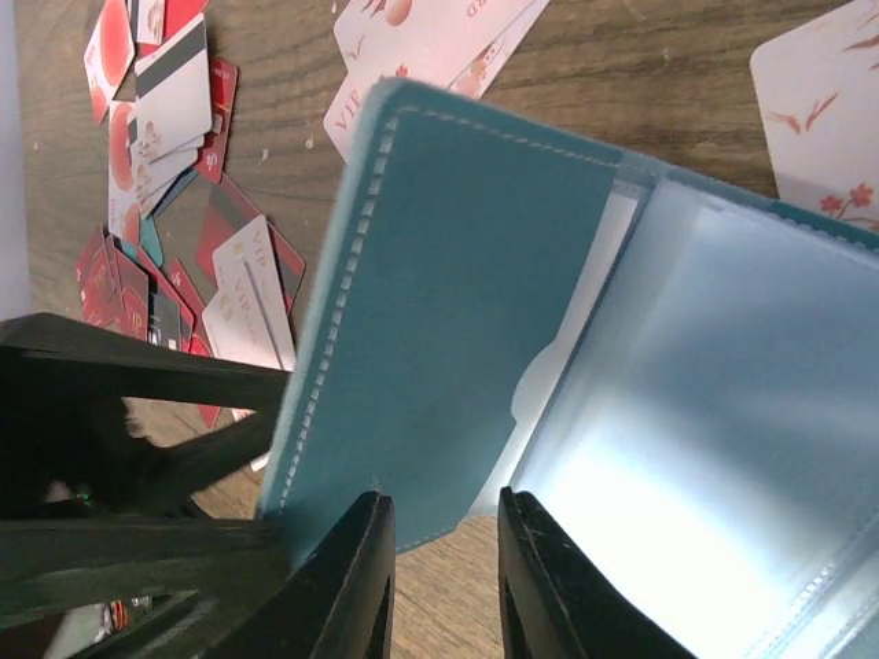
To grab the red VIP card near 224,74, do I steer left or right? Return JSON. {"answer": "left"}
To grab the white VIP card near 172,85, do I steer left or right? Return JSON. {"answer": "left"}
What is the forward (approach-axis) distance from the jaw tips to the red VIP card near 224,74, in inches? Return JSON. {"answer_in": 8}
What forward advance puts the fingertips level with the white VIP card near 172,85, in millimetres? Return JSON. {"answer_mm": 229}
